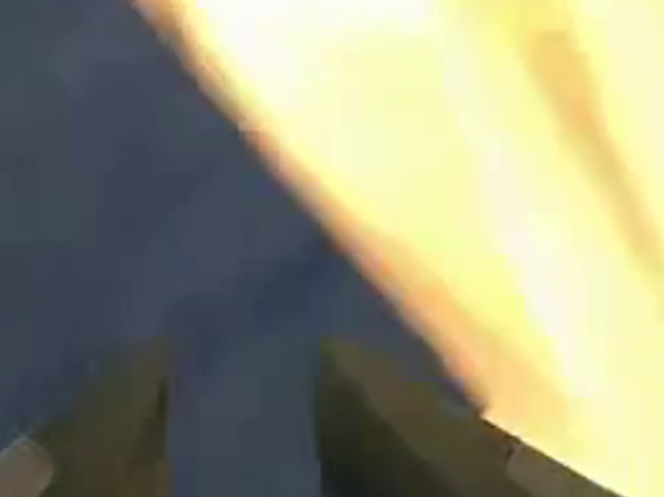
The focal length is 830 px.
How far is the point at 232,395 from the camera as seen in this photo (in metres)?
0.188

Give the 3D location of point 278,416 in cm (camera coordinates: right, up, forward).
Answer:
(-1.3, -3.7, 18.7)

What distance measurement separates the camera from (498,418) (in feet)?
0.645

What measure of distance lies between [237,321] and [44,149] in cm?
6.6

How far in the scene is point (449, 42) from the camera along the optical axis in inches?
9.24

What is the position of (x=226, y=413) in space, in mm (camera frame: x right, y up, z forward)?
(-24, -37, 186)

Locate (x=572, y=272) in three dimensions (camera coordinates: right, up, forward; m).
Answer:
(0.056, -0.006, 0.214)

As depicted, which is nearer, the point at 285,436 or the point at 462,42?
the point at 285,436

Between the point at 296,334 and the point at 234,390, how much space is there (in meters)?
0.020

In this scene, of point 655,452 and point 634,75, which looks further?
point 634,75

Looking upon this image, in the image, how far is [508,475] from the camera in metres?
0.073

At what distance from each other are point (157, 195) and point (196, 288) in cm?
2.6

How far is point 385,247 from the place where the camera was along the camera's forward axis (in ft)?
0.683

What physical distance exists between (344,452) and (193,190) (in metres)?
0.123

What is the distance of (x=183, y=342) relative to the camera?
19.0 centimetres

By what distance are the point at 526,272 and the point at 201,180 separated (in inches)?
3.21

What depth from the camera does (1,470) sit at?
0.065 m

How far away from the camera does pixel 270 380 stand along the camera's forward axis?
0.190 meters

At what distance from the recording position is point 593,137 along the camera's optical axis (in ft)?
0.754

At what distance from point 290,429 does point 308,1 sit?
0.119 m
